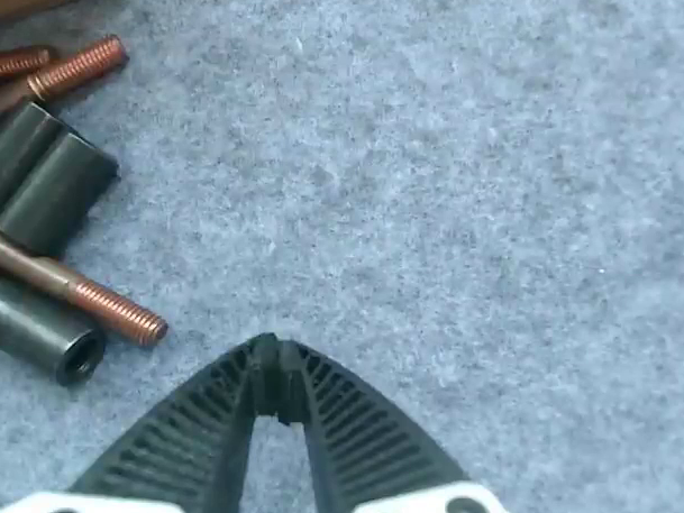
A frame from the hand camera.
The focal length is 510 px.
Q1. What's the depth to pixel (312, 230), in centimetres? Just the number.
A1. 14.7

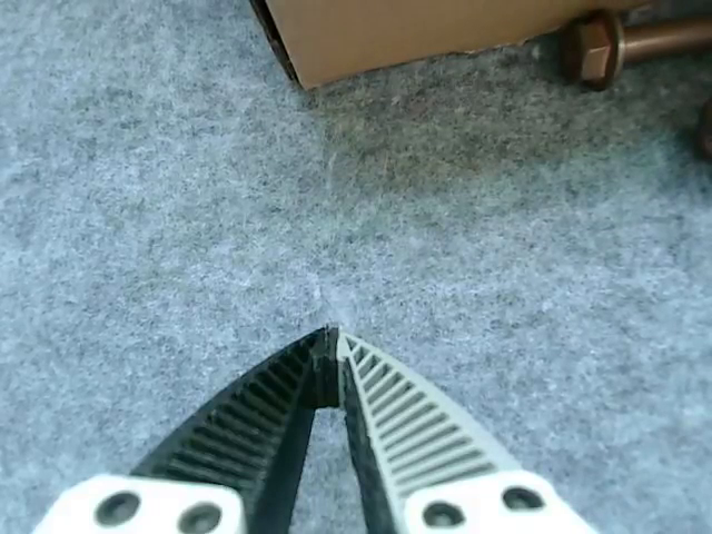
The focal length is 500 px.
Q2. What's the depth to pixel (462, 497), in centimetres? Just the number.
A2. 7.3

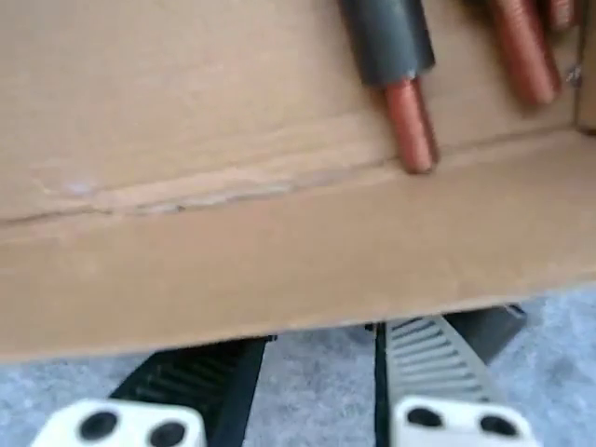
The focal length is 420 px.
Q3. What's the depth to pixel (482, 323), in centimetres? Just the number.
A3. 11.1

